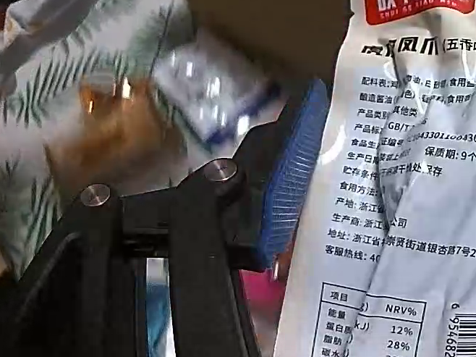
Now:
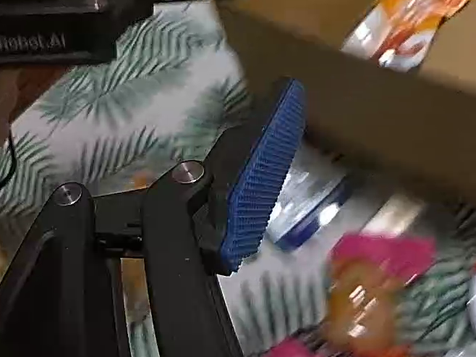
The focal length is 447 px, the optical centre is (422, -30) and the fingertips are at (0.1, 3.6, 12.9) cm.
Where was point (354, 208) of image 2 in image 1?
[273, 110]
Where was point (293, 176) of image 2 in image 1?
[220, 83]
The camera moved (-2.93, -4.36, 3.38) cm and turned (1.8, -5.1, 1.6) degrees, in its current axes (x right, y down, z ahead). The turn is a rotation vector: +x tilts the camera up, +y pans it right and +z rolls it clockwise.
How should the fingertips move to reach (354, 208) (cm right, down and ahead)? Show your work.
In image 1: (273, 110)
Lens distortion: too large to triangulate
Depth: about 24.4 cm
Right of the camera: about -4.2 cm
Down from the camera: about 14.6 cm
Offset = (right, down, depth) - fingertips = (-4.2, 14.6, 24.4) - (0.1, 3.6, 12.9) = (-4.3, 11.0, 11.5) cm
If I closed now, would that point be between the fingertips? no
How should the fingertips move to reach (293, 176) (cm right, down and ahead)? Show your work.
In image 1: (220, 83)
Lens distortion: too large to triangulate
Depth: about 25.4 cm
Right of the camera: about -8.2 cm
Down from the camera: about 13.1 cm
Offset = (right, down, depth) - fingertips = (-8.2, 13.1, 25.4) - (0.1, 3.6, 12.9) = (-8.3, 9.5, 12.5) cm
If I closed now, would that point be between the fingertips? no
